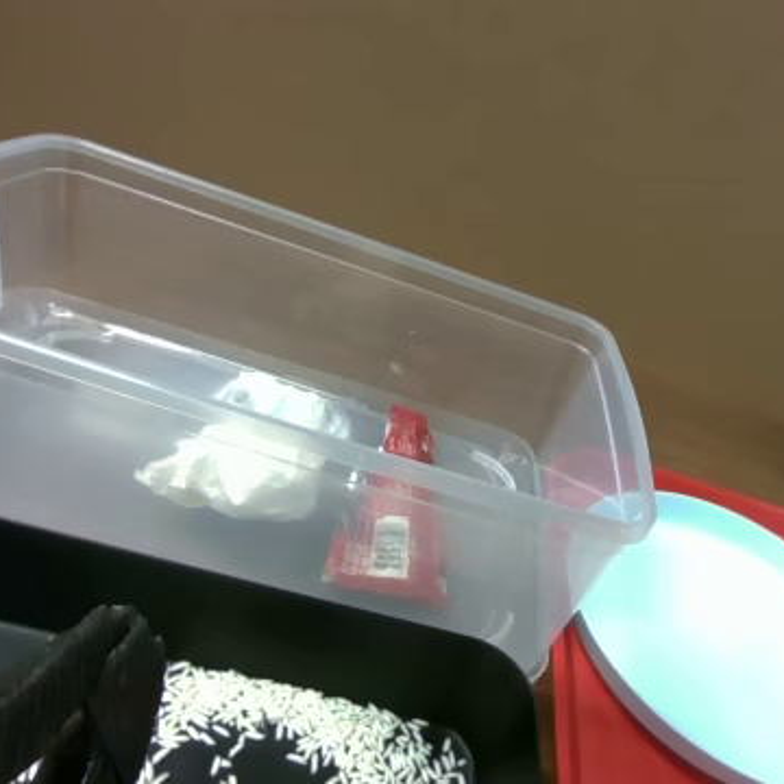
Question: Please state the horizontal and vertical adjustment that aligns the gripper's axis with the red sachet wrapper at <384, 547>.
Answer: It's 4.2 cm left and 9.1 cm down.

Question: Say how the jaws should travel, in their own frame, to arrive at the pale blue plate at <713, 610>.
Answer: You'd move 11.4 cm right, 20.0 cm down and 21.9 cm forward.

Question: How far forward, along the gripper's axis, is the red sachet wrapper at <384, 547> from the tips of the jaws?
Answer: Estimated 13.6 cm.

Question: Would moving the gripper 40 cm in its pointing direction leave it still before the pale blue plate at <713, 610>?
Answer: no

